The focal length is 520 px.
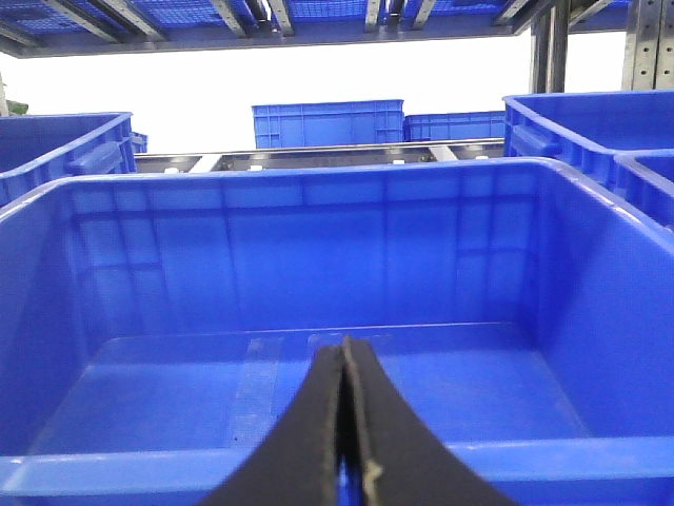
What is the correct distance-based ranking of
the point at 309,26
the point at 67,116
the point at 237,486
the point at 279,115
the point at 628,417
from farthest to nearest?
1. the point at 309,26
2. the point at 279,115
3. the point at 67,116
4. the point at 628,417
5. the point at 237,486

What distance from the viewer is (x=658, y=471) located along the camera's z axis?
14.7 cm

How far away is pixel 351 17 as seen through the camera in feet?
6.396

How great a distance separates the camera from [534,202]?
44.1 cm

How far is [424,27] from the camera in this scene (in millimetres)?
2011

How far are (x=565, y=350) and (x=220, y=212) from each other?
30.1 cm

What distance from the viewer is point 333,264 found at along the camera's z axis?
468 millimetres

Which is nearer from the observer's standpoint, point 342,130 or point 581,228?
point 581,228

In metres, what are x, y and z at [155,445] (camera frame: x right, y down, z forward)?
(-0.130, 0.149, 0.380)

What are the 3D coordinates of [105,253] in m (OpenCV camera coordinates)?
(-0.203, 0.011, 0.465)

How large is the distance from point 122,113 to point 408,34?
1526 millimetres

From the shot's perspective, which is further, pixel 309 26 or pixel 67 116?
pixel 309 26

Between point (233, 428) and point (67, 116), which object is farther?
point (67, 116)

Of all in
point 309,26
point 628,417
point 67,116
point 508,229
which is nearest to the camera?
point 628,417

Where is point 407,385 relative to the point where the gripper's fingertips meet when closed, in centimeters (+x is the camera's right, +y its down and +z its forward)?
(5.7, 8.6, 31.0)

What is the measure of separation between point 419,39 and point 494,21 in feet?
0.945

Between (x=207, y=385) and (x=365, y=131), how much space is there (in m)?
1.151

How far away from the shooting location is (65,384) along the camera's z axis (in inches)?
16.89

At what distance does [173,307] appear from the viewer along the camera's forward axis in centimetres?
48.9

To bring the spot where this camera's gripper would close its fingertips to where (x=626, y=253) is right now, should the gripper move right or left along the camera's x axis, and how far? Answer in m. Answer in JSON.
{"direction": "right", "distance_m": 0.174}

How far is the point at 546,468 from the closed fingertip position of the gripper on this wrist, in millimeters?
76

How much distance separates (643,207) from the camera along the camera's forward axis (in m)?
0.393

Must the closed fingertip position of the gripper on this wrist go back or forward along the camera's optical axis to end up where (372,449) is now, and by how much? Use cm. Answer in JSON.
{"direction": "back", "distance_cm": 4.3}

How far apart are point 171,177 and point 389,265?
20.4 centimetres

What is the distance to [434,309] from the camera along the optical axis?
48.8cm

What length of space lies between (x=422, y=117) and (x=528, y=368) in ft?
4.892

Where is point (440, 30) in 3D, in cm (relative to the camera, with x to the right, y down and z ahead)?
(41.3, -81.2, 201.3)
